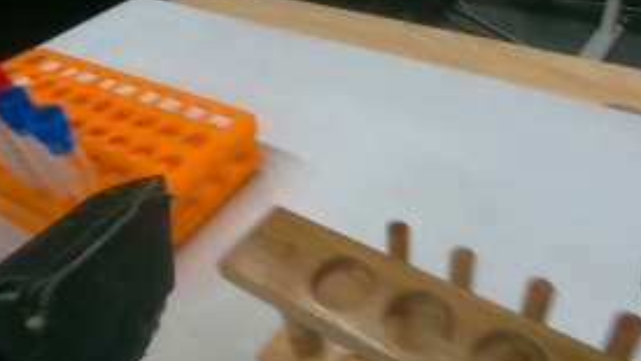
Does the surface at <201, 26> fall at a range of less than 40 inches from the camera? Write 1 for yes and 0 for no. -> 1
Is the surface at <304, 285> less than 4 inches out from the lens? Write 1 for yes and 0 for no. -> 0
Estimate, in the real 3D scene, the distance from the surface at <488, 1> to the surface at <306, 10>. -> It comes to 60.3 inches.
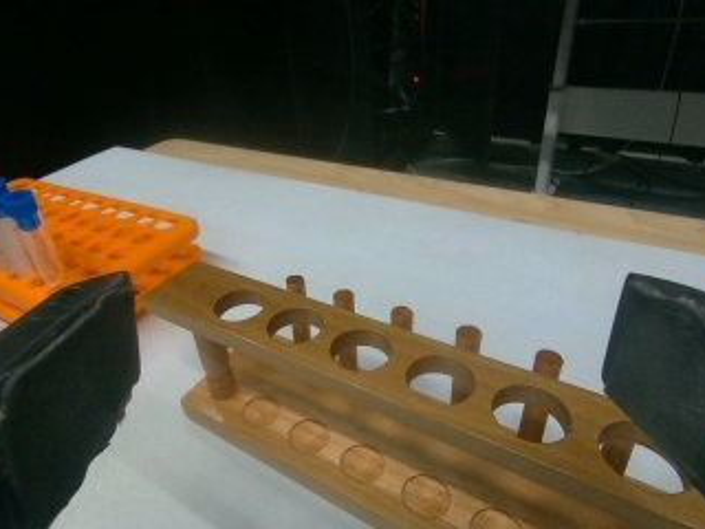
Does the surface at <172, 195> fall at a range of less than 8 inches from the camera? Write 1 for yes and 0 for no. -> 0
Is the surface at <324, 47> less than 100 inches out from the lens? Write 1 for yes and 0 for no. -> 1
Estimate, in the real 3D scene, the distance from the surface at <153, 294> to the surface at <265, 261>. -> It comes to 7.0 inches.
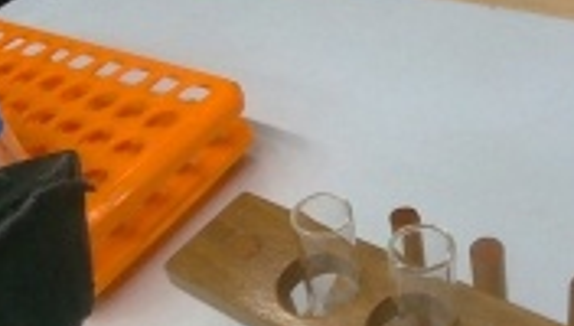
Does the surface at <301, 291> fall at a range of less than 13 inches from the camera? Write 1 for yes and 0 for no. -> 1
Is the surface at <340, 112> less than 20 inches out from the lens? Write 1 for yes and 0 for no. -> 1
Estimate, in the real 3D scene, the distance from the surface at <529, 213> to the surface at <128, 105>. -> It comes to 7.8 inches.
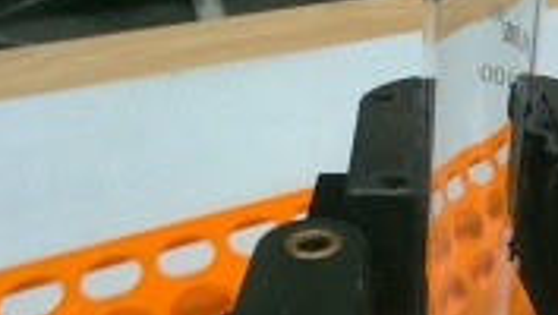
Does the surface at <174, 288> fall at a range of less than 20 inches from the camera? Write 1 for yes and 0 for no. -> 1
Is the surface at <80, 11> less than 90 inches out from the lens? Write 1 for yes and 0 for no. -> 1
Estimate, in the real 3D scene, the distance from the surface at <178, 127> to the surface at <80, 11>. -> It comes to 64.0 inches.
